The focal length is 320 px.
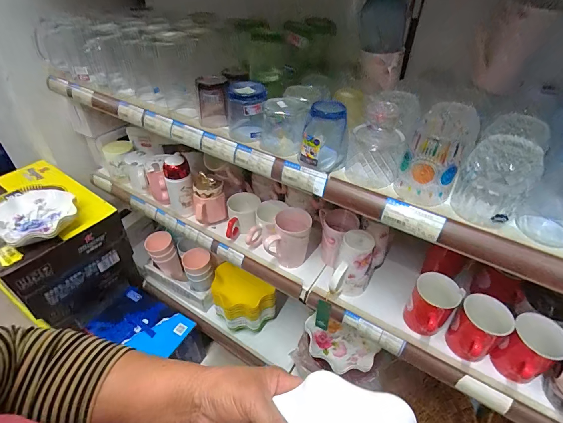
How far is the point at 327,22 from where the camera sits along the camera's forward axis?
0.615 m

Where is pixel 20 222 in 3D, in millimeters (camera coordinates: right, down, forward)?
(-620, 26, 752)

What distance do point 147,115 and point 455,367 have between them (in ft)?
2.485

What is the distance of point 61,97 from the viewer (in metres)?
0.831

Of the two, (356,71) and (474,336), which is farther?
(356,71)

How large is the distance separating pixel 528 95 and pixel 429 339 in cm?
47.0

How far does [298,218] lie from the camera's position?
27.47 inches

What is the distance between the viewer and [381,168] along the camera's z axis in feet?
1.508

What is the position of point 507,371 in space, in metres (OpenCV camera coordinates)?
(0.403, 0.285, 0.563)

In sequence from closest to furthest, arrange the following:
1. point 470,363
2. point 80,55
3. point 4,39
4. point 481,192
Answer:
1. point 481,192
2. point 470,363
3. point 80,55
4. point 4,39

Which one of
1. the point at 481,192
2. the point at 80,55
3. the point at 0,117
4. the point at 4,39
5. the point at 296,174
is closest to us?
the point at 481,192

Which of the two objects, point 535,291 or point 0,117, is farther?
point 0,117

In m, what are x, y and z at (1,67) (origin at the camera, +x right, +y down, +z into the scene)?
(-0.735, -0.376, 0.830)

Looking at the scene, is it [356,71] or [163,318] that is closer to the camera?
[356,71]

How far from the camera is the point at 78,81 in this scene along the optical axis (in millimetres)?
740

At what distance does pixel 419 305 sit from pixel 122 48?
79.2cm

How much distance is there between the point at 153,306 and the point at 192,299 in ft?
0.389

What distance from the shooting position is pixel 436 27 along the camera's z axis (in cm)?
64.5

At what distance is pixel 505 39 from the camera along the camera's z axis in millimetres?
516

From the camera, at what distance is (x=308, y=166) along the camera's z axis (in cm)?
50.6

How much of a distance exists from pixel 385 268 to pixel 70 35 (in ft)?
2.931

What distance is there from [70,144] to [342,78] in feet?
2.763

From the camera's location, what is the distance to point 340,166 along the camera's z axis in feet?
1.691
